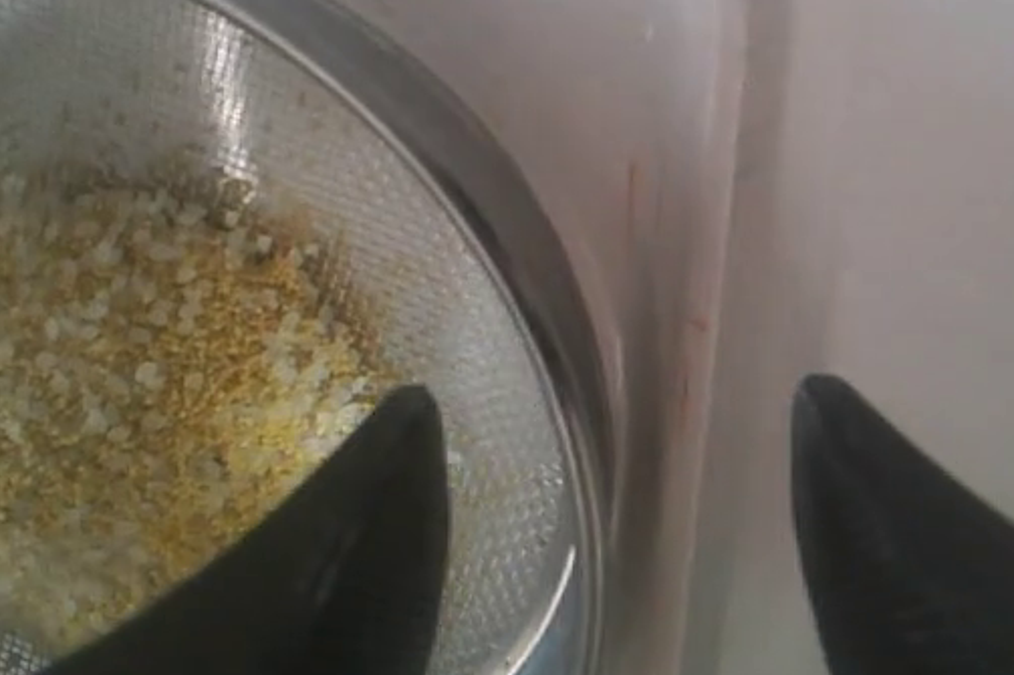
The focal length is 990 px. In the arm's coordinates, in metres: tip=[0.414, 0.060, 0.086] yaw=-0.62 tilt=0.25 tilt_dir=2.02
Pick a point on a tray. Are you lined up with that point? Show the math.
Tray: pixel (652, 57)
Going straight down, the gripper lands at: (682, 294)
Error right in the image: about -0.008 m
Error up in the image: about 0.044 m
Image right, in the arm's axes = (cos(yaw), sin(yaw)) = (cos(-0.62), sin(-0.62)) = (0.814, -0.581)
Image up, in the arm's axes = (-sin(yaw), cos(yaw)) = (0.581, 0.814)
Move = error right * image right + error up * image up = -0.008 * (0.814, -0.581) + 0.044 * (0.581, 0.814) = (0.019, 0.040) m
Goal = tip + move = (0.414, 0.060) + (0.019, 0.040) = (0.433, 0.100) m
Distance to move = sqrt(0.019^2 + 0.040^2) = 0.044 m
Lined up (within 0.02 m)? 0.044 >= 0.02, so no
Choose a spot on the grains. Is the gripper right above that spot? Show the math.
Grains: pixel (119, 361)
Going straight down, the gripper lands at: (682, 294)
Error right in the image: about -0.112 m
Error up in the image: about -0.022 m
Image right, in the arm's axes = (cos(yaw), sin(yaw)) = (cos(-0.62), sin(-0.62)) = (0.814, -0.581)
Image up, in the arm's axes = (-sin(yaw), cos(yaw)) = (0.581, 0.814)
Move = error right * image right + error up * image up = -0.112 * (0.814, -0.581) + (-0.022) * (0.581, 0.814) = (-0.104, 0.047) m
Goal = tip + move = (0.414, 0.060) + (-0.104, 0.047) = (0.310, 0.107) m
Distance to move = sqrt((-0.104)^2 + 0.047^2) = 0.114 m
Lined up (within 0.02 m)? 0.114 >= 0.02, so no
